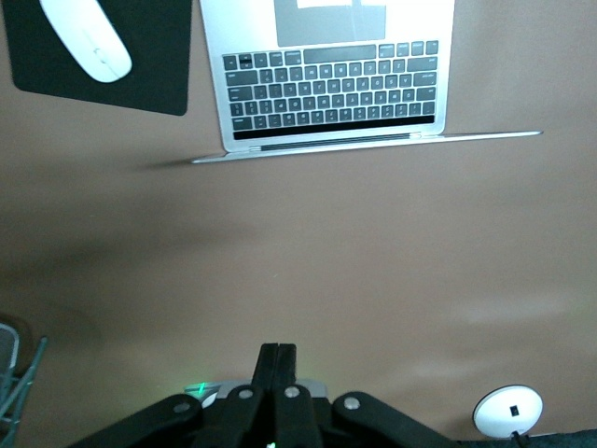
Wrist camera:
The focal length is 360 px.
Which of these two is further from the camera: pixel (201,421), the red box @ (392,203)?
This image doesn't seem to have a red box in it.

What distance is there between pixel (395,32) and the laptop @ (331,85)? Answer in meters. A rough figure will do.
0.10 m

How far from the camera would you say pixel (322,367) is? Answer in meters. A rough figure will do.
0.66 m

